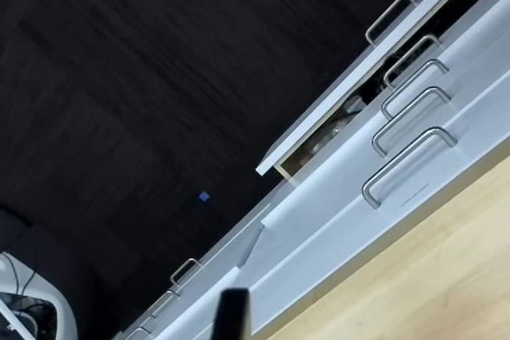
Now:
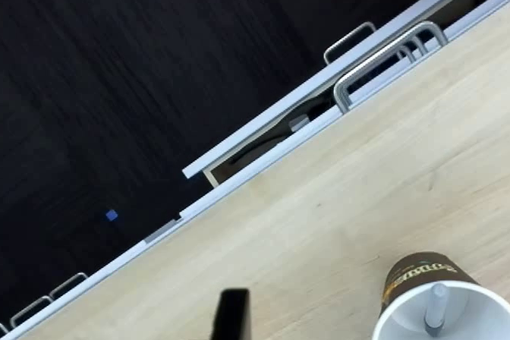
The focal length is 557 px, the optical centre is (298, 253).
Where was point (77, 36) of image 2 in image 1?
[137, 45]
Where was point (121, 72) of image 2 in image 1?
[183, 70]
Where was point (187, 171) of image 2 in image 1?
[260, 169]
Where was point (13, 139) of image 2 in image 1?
[107, 146]
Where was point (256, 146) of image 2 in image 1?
[318, 132]
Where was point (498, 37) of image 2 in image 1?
[481, 199]
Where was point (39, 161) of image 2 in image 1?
[133, 161]
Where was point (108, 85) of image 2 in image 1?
[174, 84]
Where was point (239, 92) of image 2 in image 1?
[293, 67]
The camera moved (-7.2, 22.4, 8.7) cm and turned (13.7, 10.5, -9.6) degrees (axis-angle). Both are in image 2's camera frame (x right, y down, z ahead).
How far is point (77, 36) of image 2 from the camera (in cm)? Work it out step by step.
Match in image 1: (137, 45)
Lens distortion: small
Corrected for the turn = (137, 45) rotated by (-13.7, -10.5, 9.6) degrees = (61, 146)
Disparity in y = 146 - 36 = 110 px
Pixels from centre = 146 - 253 = -107 px
Depth = (focal length * move down - pixels from centre * move ahead) / disparity = (557 * 22.4 - (-107) * 8.7) / 110 = (12476.8 - (-930.9)) / 110 = 13407.7 / 110 = 121.9 cm
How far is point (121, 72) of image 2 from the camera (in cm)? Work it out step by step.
Match in image 1: (183, 70)
Lens distortion: small
Corrected for the turn = (183, 70) rotated by (-13.7, -10.5, 9.6) degrees = (102, 179)
Disparity in y = 179 - 72 = 107 px
Pixels from centre = 179 - 253 = -74 px
Depth = (focal length * move down - pixels from centre * move ahead) / disparity = (557 * 22.4 - (-74) * 8.7) / 107 = (12476.8 - (-643.8)) / 107 = 13120.6 / 107 = 122.6 cm
